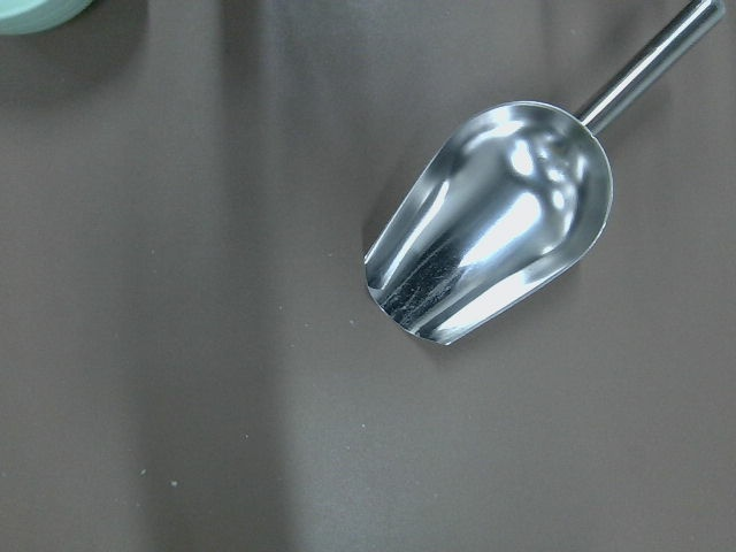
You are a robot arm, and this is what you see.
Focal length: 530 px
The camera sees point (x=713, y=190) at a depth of 323 millimeters.
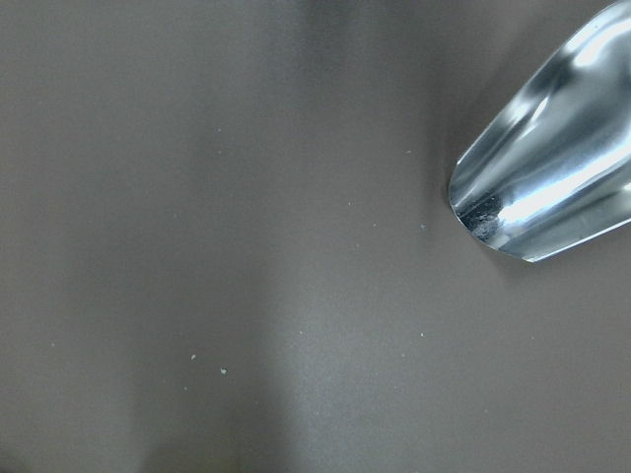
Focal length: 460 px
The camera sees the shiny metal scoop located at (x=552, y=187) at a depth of 240 millimeters.
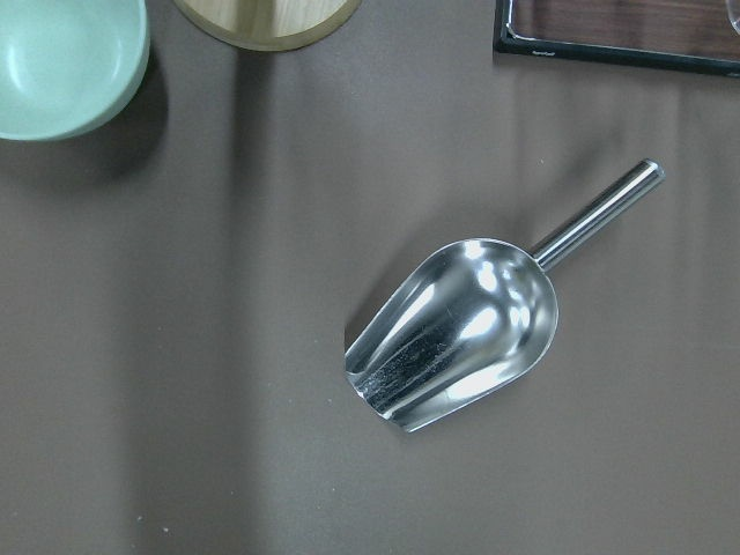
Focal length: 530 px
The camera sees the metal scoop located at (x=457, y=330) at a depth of 355 millimeters.
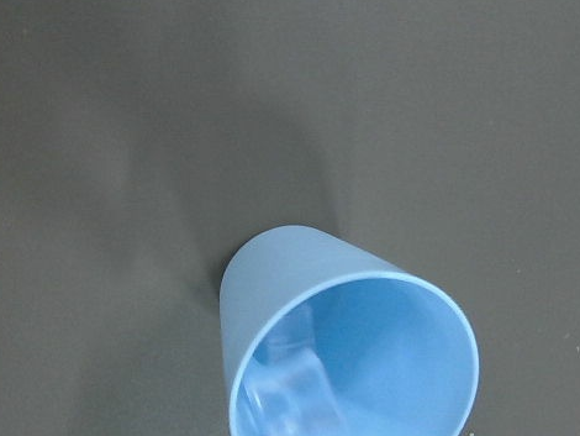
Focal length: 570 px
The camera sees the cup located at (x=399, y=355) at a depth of 205 millimeters.
